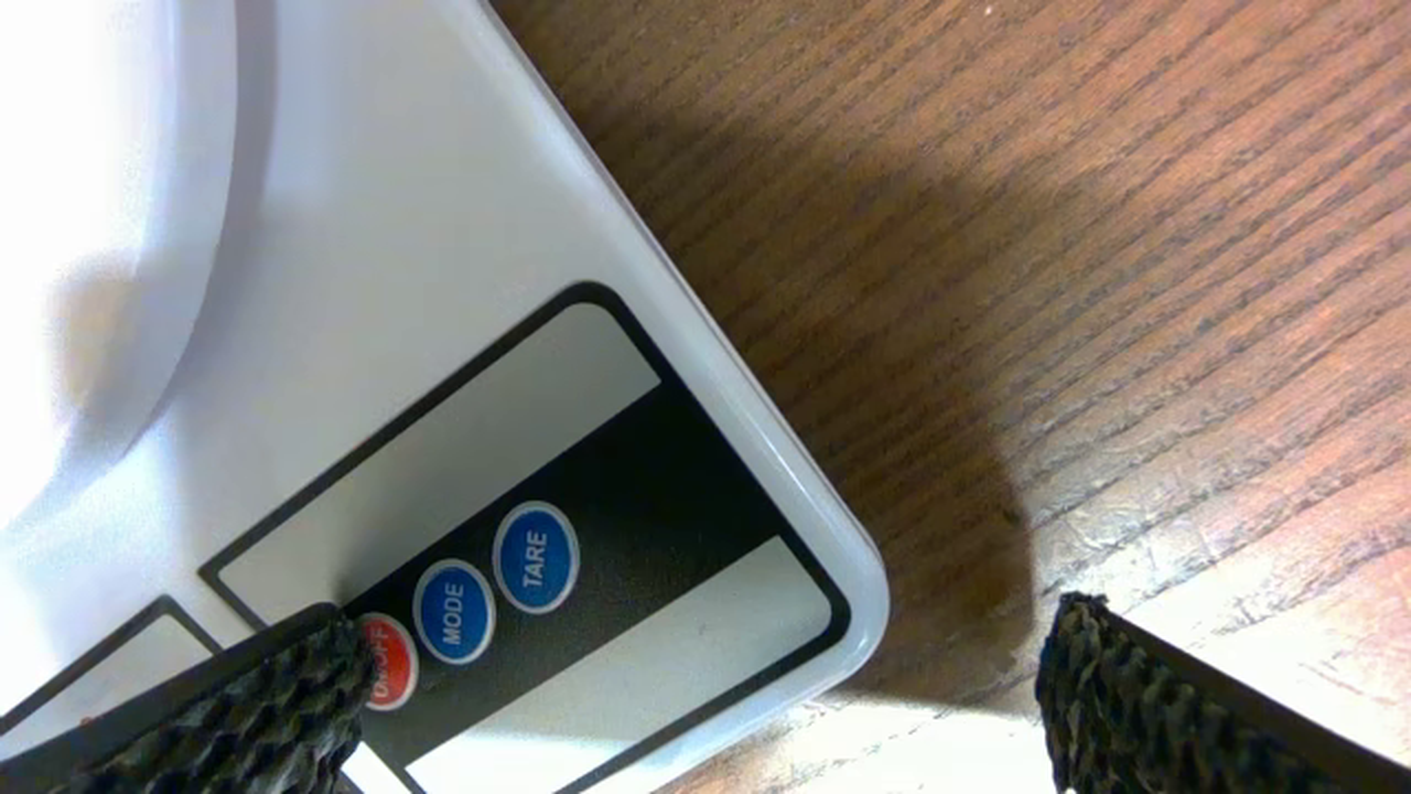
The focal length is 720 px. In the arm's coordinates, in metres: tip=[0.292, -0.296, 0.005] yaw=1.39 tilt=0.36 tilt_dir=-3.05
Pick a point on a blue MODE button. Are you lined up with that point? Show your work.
Blue MODE button: pixel (453, 612)
Where the gripper would land: (702, 650)
Offset right in the image ≈ -0.032 m
Offset up in the image ≈ 0.006 m
Image right, in the arm's axes = (cos(yaw), sin(yaw)) = (cos(1.39), sin(1.39)) = (0.180, 0.984)
Image up, in the arm's axes = (-sin(yaw), cos(yaw)) = (-0.984, 0.180)
Move = offset right × image right + offset up × image up = -0.032 × (0.180, 0.984) + 0.006 × (-0.984, 0.180) = (-0.012, -0.030) m
Target = tip + move = (0.292, -0.296) + (-0.012, -0.030) = (0.280, -0.326) m
Length of the move = √((-0.012)² + (-0.030)²) = 0.032 m
Lined up (within 0.02 m)? 0.032 ≥ 0.02, so no
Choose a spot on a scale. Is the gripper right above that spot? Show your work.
Scale: pixel (400, 331)
Where the gripper would land: (702, 650)
Offset right in the image ≈ -0.035 m
Offset up in the image ≈ 0.042 m
Image right, in the arm's axes = (cos(yaw), sin(yaw)) = (cos(1.39), sin(1.39)) = (0.180, 0.984)
Image up, in the arm's axes = (-sin(yaw), cos(yaw)) = (-0.984, 0.180)
Move = offset right × image right + offset up × image up = -0.035 × (0.180, 0.984) + 0.042 × (-0.984, 0.180) = (-0.048, -0.027) m
Target = tip + move = (0.292, -0.296) + (-0.048, -0.027) = (0.244, -0.323) m
Length of the move = √((-0.048)² + (-0.027)²) = 0.055 m
Lined up (within 0.02 m)? 0.055 ≥ 0.02, so no
